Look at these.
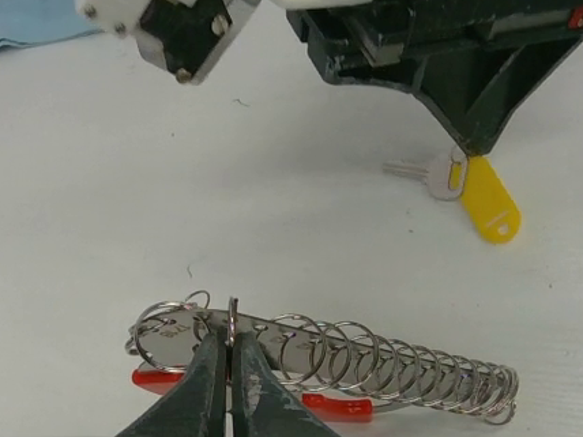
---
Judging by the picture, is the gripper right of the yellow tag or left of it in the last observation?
Left.
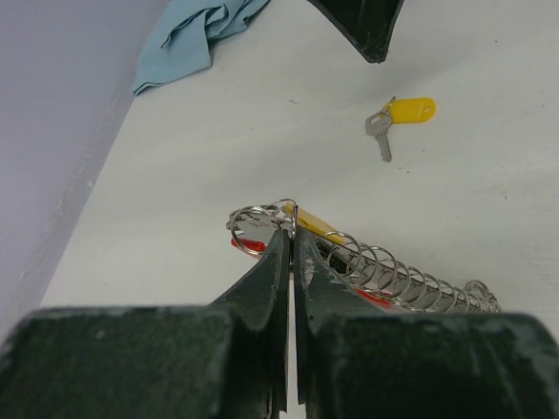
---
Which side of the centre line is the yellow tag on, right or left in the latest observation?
Right.
